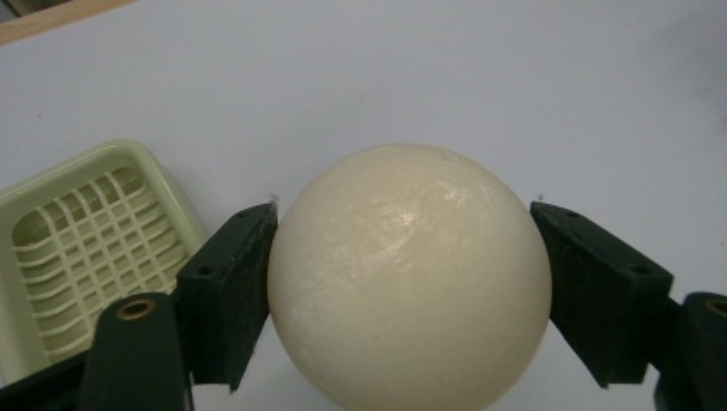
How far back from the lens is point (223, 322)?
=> 6.7 centimetres
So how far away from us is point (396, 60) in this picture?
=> 27.1 centimetres
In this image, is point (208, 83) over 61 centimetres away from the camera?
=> No
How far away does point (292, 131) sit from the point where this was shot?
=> 23.9 centimetres
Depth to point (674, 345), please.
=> 6.3 centimetres
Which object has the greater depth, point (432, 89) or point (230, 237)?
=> Point (432, 89)
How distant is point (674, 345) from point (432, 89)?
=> 22.0 centimetres
